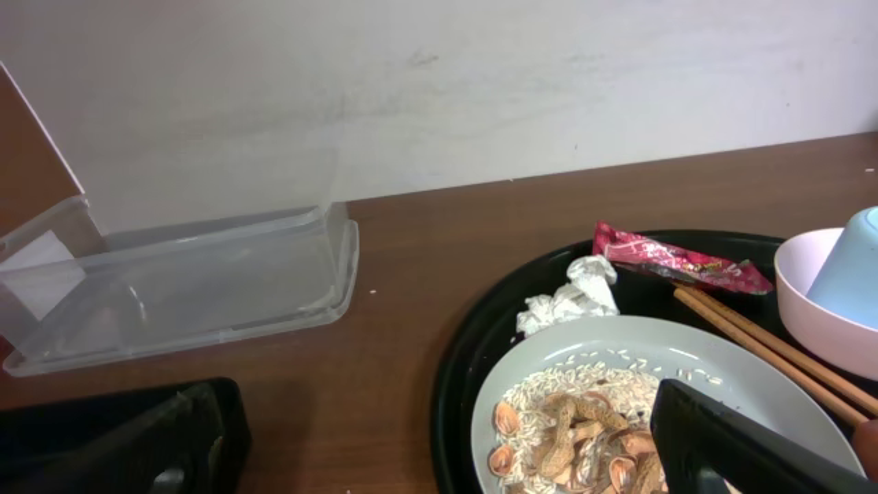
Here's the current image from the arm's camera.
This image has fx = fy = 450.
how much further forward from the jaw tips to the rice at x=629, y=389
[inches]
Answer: About 5.4 in along the axis.
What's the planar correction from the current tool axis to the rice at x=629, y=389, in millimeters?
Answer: The alignment correction needed for the rice at x=629, y=389 in the gripper frame is 116 mm to the right and 126 mm down.
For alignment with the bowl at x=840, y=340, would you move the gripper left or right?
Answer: Right.
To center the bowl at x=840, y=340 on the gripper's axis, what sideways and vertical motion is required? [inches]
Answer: It's 9.4 in to the right and 3.6 in down in the gripper's frame.
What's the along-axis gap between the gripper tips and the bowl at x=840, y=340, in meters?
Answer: 0.141 m more.
